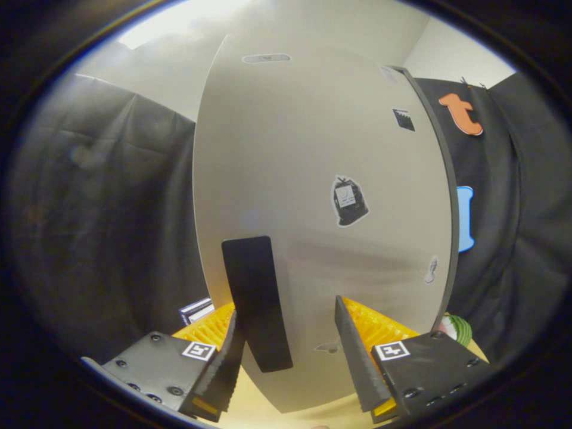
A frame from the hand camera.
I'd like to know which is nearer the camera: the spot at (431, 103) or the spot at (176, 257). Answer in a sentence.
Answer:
Between the spot at (431, 103) and the spot at (176, 257), the one closer to the camera is the spot at (431, 103).
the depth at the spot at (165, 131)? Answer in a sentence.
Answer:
Along the camera's viewing axis, the spot at (165, 131) is 0.750 meters out.
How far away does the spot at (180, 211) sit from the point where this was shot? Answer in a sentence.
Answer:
From the lens, the spot at (180, 211) is about 0.845 meters away.
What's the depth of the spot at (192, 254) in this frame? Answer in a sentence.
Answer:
In camera coordinates, the spot at (192, 254) has a depth of 0.866 meters.
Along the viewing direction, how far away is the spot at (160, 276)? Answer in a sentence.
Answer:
In camera coordinates, the spot at (160, 276) has a depth of 0.696 meters.
